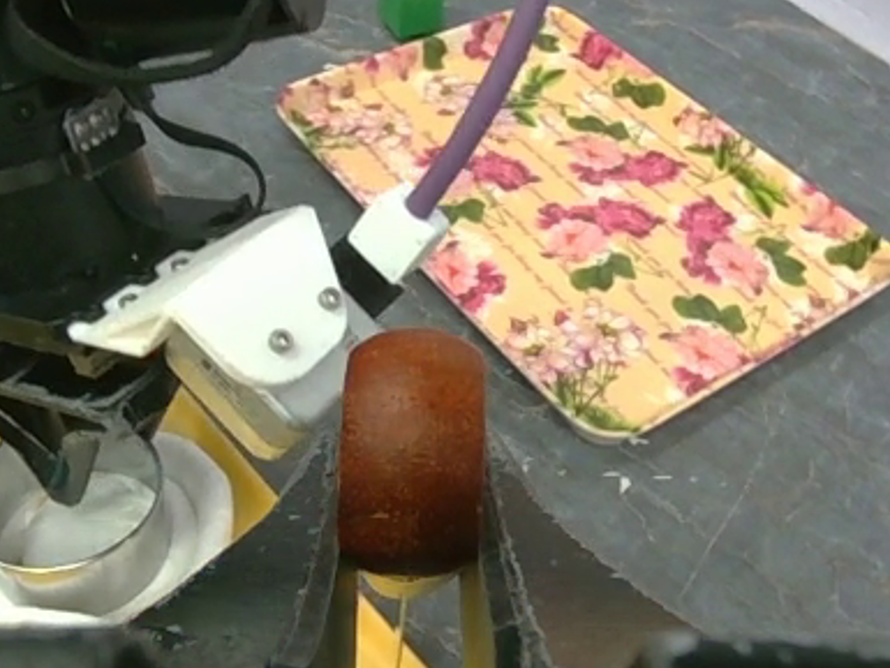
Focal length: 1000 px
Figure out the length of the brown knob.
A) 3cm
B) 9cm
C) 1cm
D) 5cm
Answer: A)
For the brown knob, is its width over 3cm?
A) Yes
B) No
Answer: B)
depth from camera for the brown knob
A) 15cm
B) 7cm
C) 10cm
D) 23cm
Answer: C)
